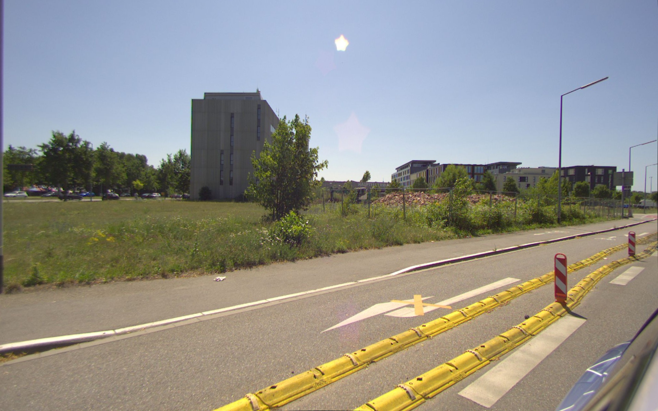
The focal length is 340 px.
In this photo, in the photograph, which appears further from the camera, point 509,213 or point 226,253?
point 509,213

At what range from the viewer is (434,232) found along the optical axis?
12.7 metres

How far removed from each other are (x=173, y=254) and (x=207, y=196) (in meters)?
72.6

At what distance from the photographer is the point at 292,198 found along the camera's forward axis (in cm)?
1612

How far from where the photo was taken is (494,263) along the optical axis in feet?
27.6

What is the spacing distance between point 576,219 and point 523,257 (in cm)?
1920

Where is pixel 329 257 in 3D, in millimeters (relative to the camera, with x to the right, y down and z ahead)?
(112, 1346, 8577)

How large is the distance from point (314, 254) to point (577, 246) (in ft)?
33.1

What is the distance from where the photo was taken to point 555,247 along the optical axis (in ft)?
38.9

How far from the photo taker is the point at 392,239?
10.9 m

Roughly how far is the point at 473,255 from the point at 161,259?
7.76 m

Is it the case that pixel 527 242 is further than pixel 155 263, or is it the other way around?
pixel 527 242

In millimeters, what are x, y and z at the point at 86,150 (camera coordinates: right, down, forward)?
(-37548, -7783, 53753)

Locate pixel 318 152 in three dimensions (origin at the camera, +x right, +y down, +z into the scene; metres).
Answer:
(-0.31, -2.36, 17.01)

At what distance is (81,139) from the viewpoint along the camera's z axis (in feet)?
172

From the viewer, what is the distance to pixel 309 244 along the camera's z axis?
8.83 metres

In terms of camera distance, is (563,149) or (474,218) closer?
(474,218)

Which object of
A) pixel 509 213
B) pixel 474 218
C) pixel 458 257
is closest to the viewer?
pixel 458 257

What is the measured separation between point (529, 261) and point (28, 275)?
1060 cm

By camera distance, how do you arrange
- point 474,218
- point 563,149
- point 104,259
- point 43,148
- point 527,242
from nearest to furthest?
point 104,259 → point 527,242 → point 474,218 → point 563,149 → point 43,148

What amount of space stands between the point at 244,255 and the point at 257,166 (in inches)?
399

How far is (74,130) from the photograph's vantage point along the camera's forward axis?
5131 centimetres

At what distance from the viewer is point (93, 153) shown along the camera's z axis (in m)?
54.6
